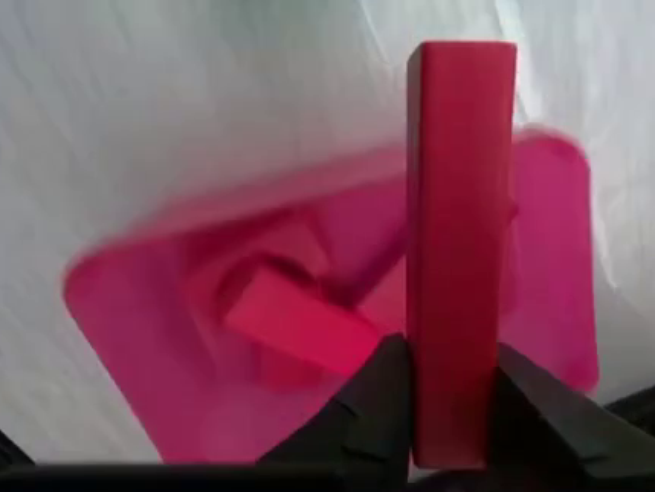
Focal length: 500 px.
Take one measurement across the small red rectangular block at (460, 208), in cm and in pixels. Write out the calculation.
Physical size ≈ 7.0 cm
Edge pixels: (459, 467), (462, 43)
Size in pixels = √((462 − 459)² + (467 − 43)²) = 424 px
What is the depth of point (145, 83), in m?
0.207
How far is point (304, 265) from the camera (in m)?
0.247
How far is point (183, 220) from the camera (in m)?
0.231
